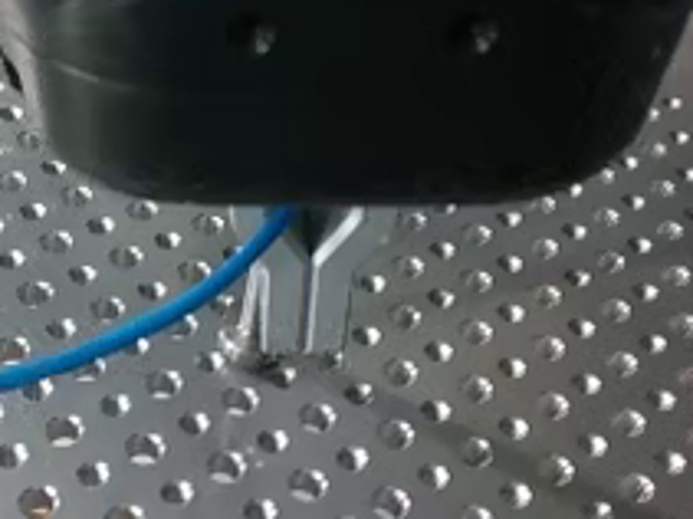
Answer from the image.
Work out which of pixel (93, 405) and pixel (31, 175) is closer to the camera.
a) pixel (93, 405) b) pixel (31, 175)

a

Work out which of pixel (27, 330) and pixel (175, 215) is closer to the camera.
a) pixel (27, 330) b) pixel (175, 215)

a

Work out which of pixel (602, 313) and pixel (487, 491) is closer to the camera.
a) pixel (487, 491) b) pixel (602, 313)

a

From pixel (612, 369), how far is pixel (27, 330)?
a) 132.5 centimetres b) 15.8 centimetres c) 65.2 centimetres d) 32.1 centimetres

b

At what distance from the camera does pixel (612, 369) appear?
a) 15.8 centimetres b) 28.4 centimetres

b

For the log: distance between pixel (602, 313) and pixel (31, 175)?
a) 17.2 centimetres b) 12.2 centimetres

a

